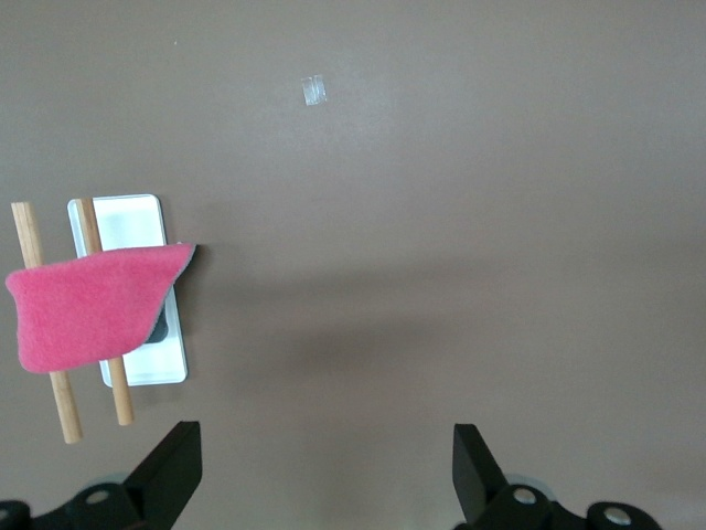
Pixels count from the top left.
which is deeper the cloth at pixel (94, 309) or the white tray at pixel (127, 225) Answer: the white tray
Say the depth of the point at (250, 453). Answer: 57.5 cm
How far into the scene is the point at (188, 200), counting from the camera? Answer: 50.7 cm
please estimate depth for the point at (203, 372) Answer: 55.1 cm
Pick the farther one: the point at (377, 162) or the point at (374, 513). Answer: the point at (374, 513)
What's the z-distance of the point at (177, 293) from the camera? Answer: 53.0 cm
